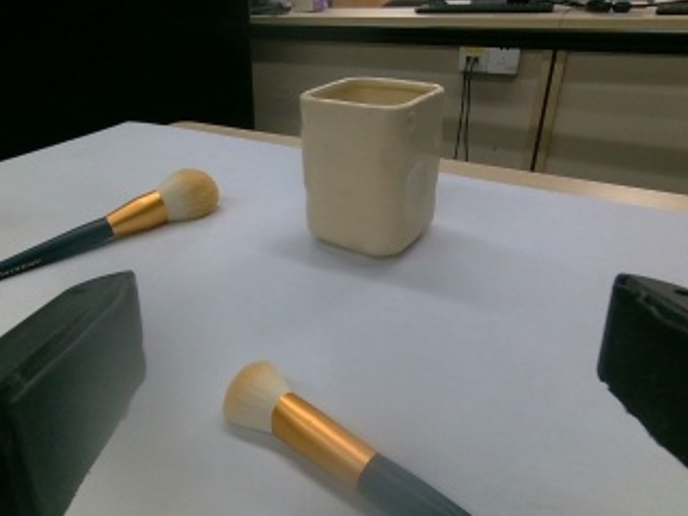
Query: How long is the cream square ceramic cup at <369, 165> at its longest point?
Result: 136 millimeters
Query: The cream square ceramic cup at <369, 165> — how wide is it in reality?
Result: 97 millimeters
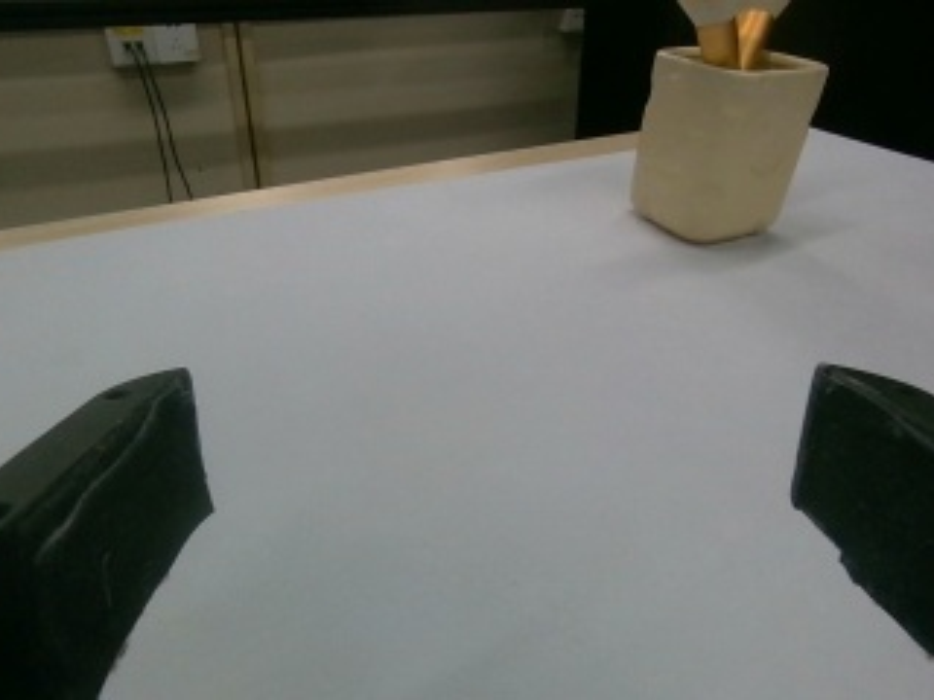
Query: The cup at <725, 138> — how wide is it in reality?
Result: 97 millimeters
